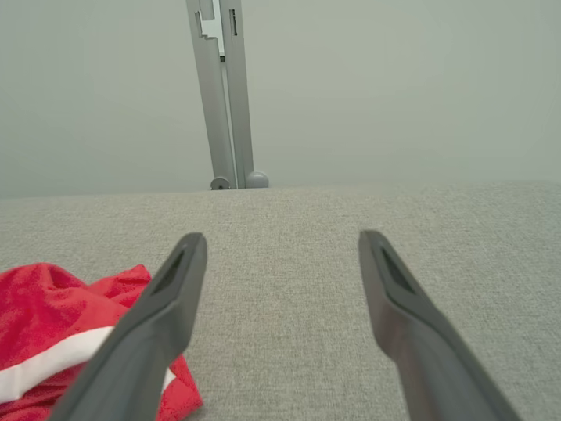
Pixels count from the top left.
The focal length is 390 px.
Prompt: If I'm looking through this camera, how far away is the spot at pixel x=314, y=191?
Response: 38.2cm

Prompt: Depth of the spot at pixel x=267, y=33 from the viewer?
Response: 56.5cm

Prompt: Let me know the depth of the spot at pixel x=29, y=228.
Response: 32.5cm

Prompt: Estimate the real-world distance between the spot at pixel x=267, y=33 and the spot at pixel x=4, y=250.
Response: 44.4cm

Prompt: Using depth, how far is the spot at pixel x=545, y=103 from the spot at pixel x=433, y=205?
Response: 41.6cm

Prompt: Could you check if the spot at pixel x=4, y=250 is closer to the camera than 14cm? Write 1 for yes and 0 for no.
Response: 0

